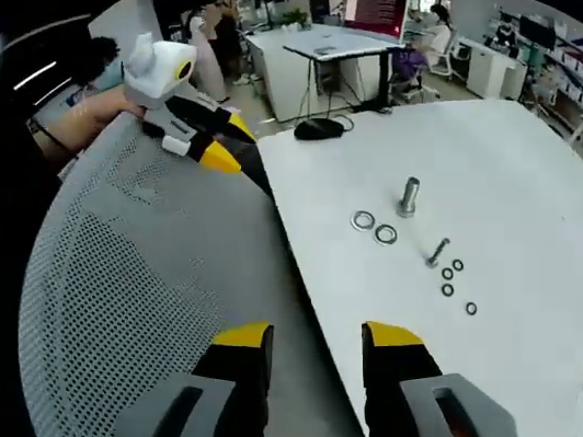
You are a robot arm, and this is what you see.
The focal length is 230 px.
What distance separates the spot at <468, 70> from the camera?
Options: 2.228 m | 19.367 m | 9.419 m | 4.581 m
2.228 m
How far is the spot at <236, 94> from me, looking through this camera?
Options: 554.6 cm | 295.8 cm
295.8 cm
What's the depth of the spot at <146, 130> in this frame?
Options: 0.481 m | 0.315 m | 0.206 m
0.206 m
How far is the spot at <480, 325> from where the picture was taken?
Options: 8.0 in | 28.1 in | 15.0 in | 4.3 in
8.0 in
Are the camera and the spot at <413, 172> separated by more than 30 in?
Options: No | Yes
No
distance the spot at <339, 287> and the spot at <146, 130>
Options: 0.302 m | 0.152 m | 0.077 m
0.302 m
